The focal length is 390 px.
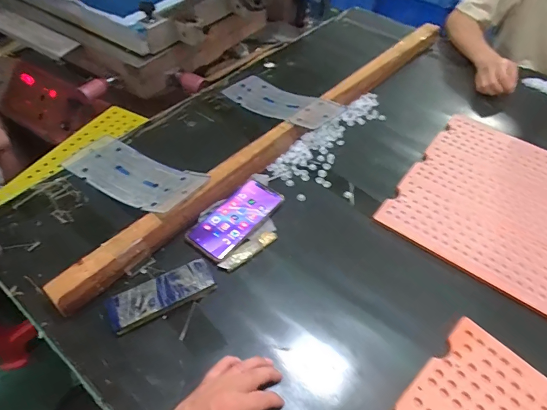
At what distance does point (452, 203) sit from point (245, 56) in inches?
30.14

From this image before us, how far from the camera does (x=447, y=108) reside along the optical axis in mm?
942

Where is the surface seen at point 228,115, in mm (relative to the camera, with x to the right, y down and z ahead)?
(-98, -197, 845)

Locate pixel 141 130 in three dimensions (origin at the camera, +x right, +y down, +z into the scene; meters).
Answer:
(-0.267, -0.151, 0.782)

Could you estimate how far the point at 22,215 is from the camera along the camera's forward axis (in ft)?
2.05

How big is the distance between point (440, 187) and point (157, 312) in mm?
520

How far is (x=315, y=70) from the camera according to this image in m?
0.93

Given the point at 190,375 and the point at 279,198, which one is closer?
the point at 190,375

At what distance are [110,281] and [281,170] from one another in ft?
1.12

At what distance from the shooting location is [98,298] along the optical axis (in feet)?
1.76

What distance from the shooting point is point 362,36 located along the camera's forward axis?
3.615 ft

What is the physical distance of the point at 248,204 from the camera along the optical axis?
2.096ft

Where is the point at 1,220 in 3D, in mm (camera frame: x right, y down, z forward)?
(-431, 25, 611)

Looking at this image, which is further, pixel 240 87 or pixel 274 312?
pixel 240 87

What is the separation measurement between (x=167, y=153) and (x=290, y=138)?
26.7cm

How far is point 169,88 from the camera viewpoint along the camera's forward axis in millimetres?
971

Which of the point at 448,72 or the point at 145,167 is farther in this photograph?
the point at 448,72

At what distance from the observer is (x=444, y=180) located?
704mm

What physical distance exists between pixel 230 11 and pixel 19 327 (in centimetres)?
111.6

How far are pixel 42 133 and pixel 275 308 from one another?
1040mm

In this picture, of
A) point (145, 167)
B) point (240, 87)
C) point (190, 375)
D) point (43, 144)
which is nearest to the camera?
point (190, 375)

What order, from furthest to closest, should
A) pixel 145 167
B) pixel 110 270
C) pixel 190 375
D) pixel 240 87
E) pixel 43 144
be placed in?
1. pixel 43 144
2. pixel 240 87
3. pixel 145 167
4. pixel 110 270
5. pixel 190 375

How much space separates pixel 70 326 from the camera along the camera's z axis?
1.693 ft
